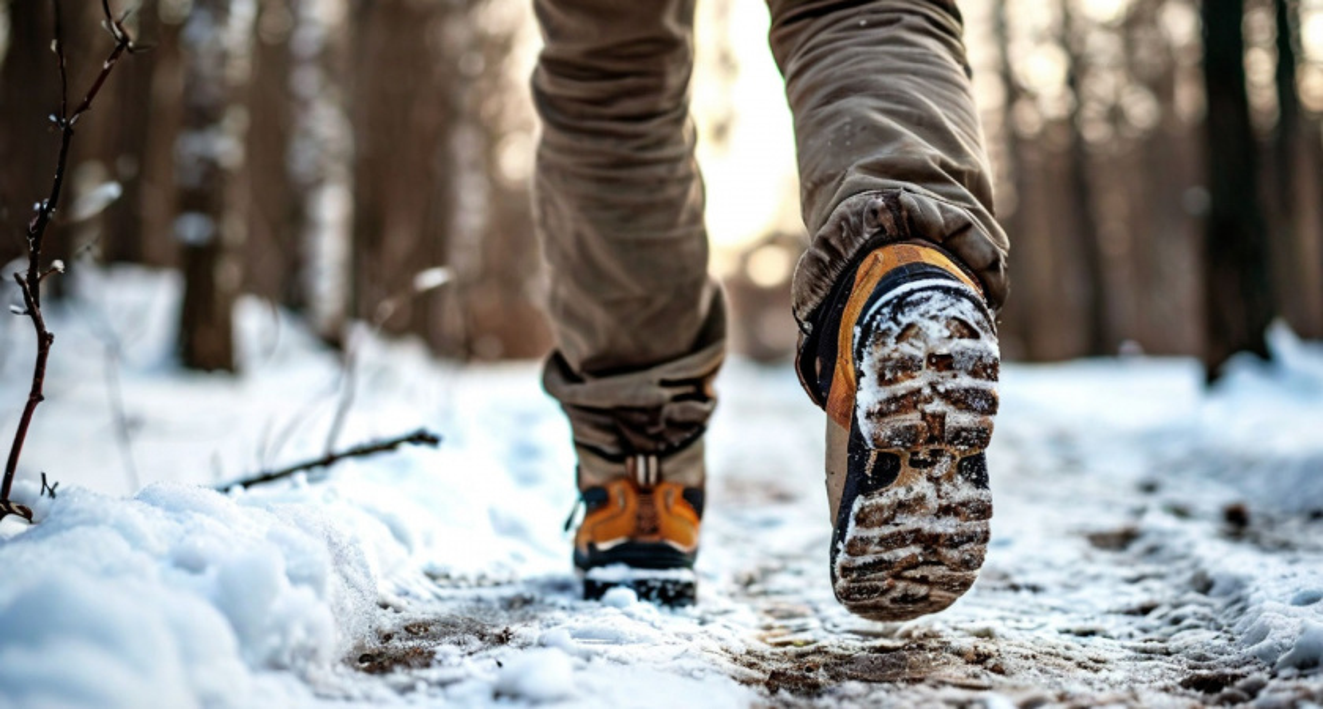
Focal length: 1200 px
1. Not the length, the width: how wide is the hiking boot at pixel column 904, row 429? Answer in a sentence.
The hiking boot at pixel column 904, row 429 is approximately 0.108 m in width.
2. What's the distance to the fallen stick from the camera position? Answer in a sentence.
Seen from the camera, the fallen stick lies at a depth of 1.175 m.
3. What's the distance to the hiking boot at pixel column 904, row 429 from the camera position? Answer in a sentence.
The distance from the camera to the hiking boot at pixel column 904, row 429 comes out to 0.797 m.
